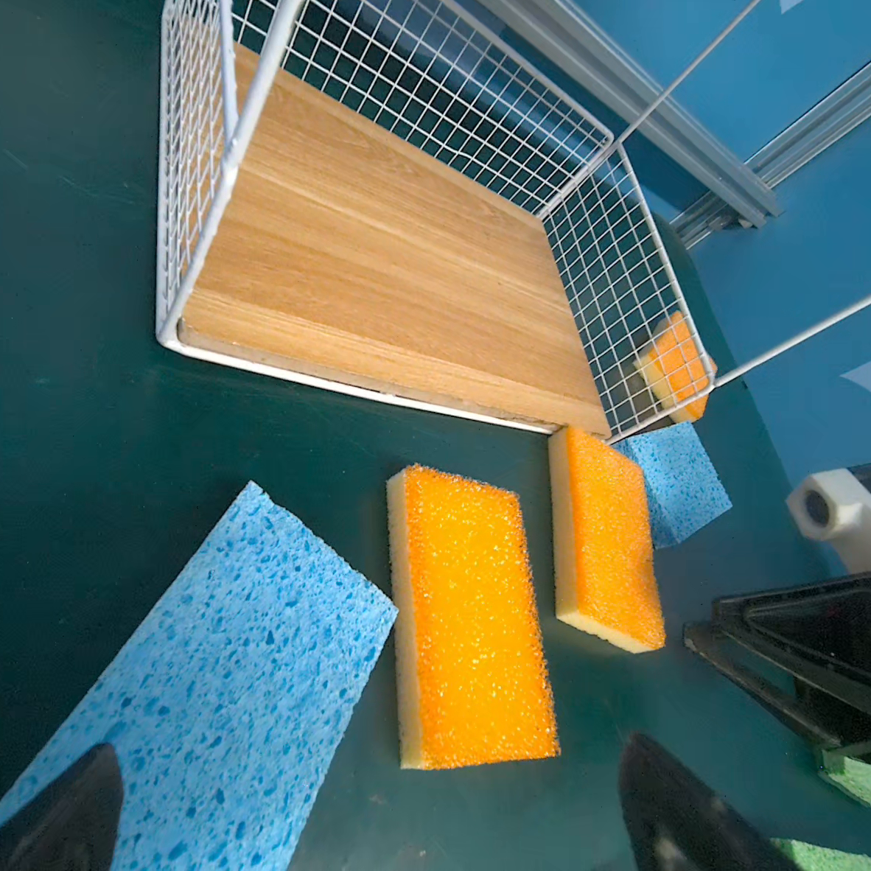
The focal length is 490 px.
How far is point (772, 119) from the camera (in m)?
0.583
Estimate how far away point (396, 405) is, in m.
0.259
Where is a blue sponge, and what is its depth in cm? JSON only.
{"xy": [224, 675], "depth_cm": 15.5}
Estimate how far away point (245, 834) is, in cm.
14.3
